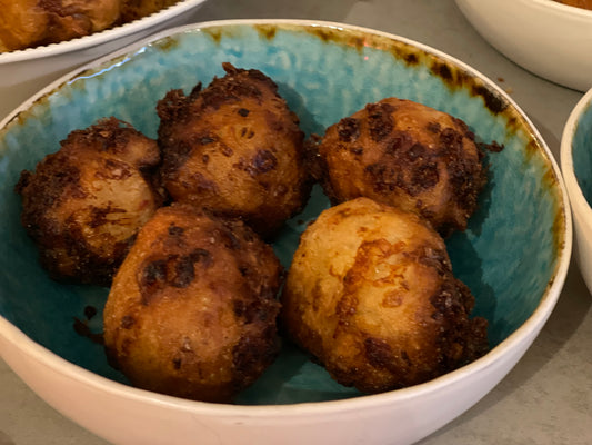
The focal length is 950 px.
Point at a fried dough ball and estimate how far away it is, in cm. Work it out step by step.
Position in the image: (379, 298)
Endpoints: (303, 234), (459, 365)
Size in the image = √((459 - 303)² + (365 - 234)²) = 204 px
True size ≈ 6.4 cm
Distance = focal length · true size / size in the image = 950 · 6.4 / 204 = 29.8 cm
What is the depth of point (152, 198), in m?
0.340
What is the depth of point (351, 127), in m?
0.341
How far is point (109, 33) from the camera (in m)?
0.372
